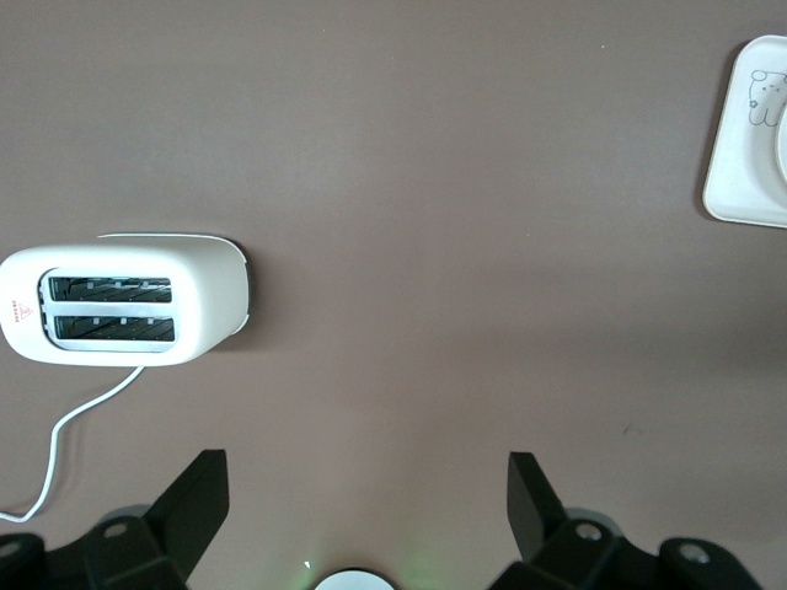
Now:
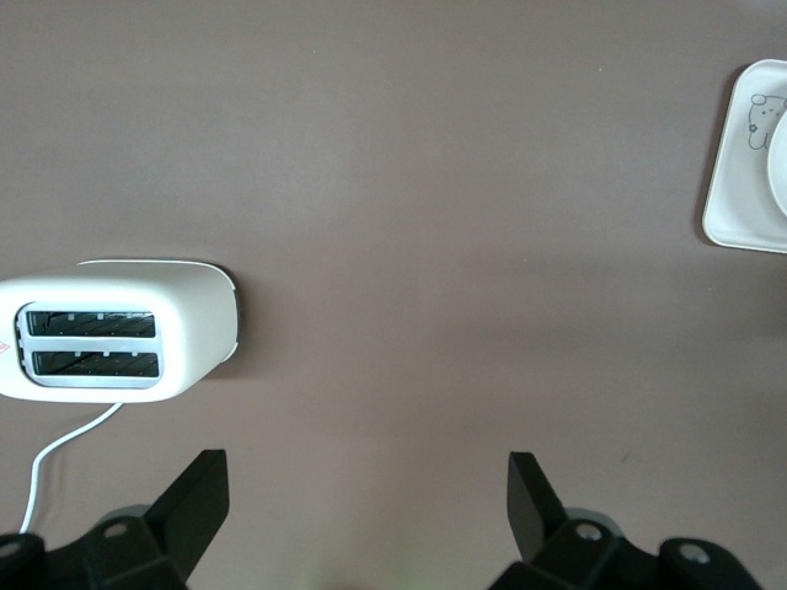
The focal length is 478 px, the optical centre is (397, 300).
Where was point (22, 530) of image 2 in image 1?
[42, 496]
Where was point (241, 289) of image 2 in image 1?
[252, 263]
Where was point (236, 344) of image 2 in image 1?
[248, 316]
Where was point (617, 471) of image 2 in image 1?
[618, 443]
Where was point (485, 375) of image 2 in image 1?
[489, 348]
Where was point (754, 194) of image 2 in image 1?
[754, 170]
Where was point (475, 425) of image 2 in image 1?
[479, 397]
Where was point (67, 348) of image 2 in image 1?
[87, 313]
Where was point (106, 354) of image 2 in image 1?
[123, 321]
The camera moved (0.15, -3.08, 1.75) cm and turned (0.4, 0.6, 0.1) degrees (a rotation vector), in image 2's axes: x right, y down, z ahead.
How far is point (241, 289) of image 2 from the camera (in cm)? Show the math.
Match in image 1: (252, 263)
Lens distortion: small
Without the rotation = (252, 263) rotated by (-0.4, -0.6, -0.1) degrees = (247, 266)
Shift in y = 266 - 289 = -23 px
Pixels from centre = 266 - 300 = -34 px
Depth = (focal length * move down - pixels from centre * move ahead) / shift = (478 * (-3.08) - (-34) * 1.75) / (-23) = (-1472.24 - (-59.5)) / (-23) = -1412.74 / (-23) = 61.4 cm
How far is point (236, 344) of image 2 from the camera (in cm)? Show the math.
Match in image 1: (248, 316)
Lens distortion: small
Without the rotation = (248, 316) rotated by (-0.4, -0.6, -0.1) degrees = (242, 320)
Shift in y = 320 - 344 = -24 px
Pixels from centre = 320 - 300 = 20 px
Depth = (focal length * move down - pixels from centre * move ahead) / shift = (478 * (-3.08) - 20 * 1.75) / (-24) = (-1472.24 - 35) / (-24) = -1507.24 / (-24) = 62.8 cm
